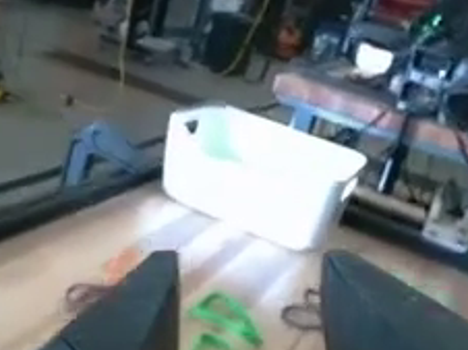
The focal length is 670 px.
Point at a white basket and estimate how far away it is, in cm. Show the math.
Position in the image: (249, 191)
Opposite edges: (165, 142), (342, 207)
Apparent size = sqrt((342 - 165)^2 + (207 - 142)^2) = 189 px
True size ≈ 19.0 cm
Depth = focal length * true size / apparent size = 670 * 19.0 / 189 = 67.4 cm
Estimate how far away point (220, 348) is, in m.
0.457
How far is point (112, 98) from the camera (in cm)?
454.1
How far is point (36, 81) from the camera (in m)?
4.468
